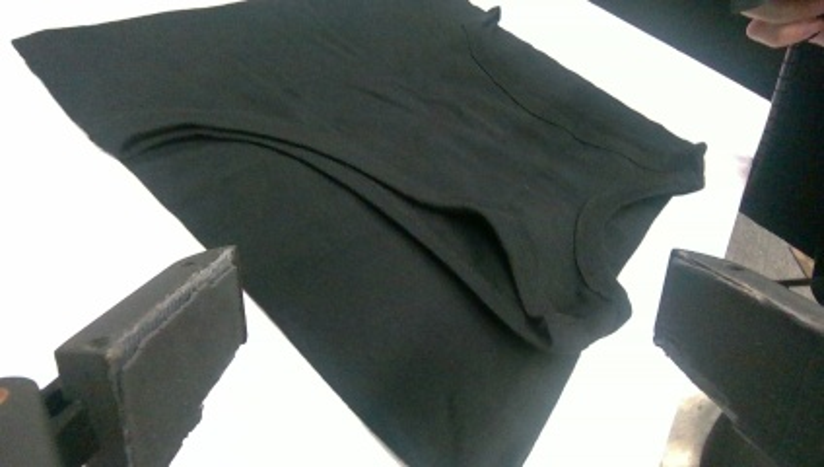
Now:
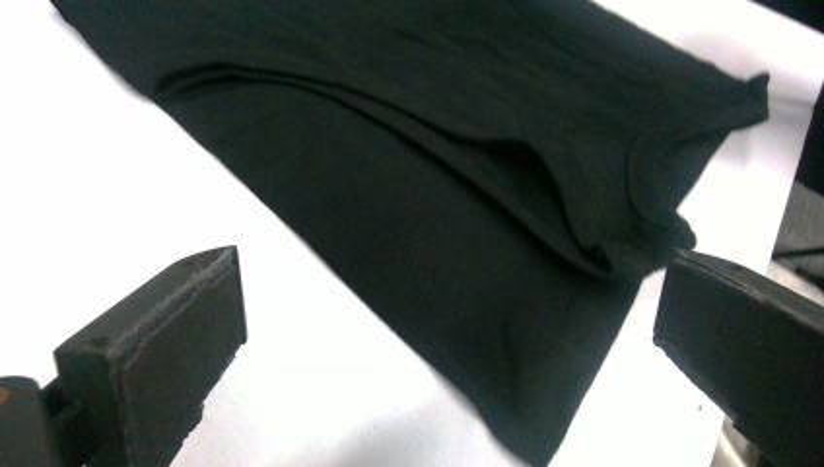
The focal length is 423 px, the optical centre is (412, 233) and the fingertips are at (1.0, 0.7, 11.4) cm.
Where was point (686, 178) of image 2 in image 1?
[630, 242]
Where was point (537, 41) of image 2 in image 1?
[499, 100]
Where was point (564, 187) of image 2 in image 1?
[513, 255]
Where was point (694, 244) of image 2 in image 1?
[630, 314]
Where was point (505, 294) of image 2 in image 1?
[453, 363]
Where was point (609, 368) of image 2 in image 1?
[546, 439]
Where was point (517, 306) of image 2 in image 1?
[463, 375]
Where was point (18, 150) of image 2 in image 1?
out of view
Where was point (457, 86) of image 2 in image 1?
[419, 147]
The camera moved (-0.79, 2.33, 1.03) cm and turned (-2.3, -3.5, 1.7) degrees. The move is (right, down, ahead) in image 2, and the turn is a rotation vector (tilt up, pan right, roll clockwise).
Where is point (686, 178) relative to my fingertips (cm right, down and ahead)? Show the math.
Match in image 1: (630, 242)
Lens distortion: small
With the camera's turn undone = (630, 242) rotated by (2.3, 3.5, -1.7) degrees = (664, 218)
Parallax in y = 218 - 178 = 40 px
Pixels from centre = 218 - 233 = -15 px
Depth = (focal length · move down - pixels from centre · move ahead) / parallax = (423 · 2.33 - (-15) · 1.03) / 40 = (985.59 - (-15.45)) / 40 = 1001.04 / 40 = 25.0 cm
Right of the camera ≈ 16.4 cm
Down from the camera ≈ -3.3 cm
Offset = (right, down, depth) - fingertips = (16.4, -3.3, 25.0) - (1.0, 0.7, 11.4) = (15.4, -4.0, 13.6) cm
Would the fingertips close on that exact spot? no
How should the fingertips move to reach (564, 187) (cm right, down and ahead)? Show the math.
Match in image 1: (513, 255)
Lens distortion: small
With the camera's turn undone = (513, 255) rotated by (2.3, 3.5, -1.7) degrees = (541, 235)
Parallax in y = 235 - 187 = 48 px
Pixels from centre = 235 - 233 = 2 px
Depth = (focal length · move down - pixels from centre · move ahead) / parallax = (423 · 2.33 - 2 · 1.03) / 48 = (985.59 - 2.06) / 48 = 983.53 / 48 = 20.5 cm
Right of the camera = (x - centre x) · depth / focal length = (564 - 412) · 20.5 / 423 = 7.4 cm
Down from the camera = (y - centre y) · depth / focal length = (187 - 233) · 20.5 / 423 = -2.2 cm
Offset = (right, down, depth) - fingertips = (7.4, -2.2, 20.5) - (1.0, 0.7, 11.4) = (6.4, -2.9, 9.1) cm
Would the fingertips close on that exact spot? no
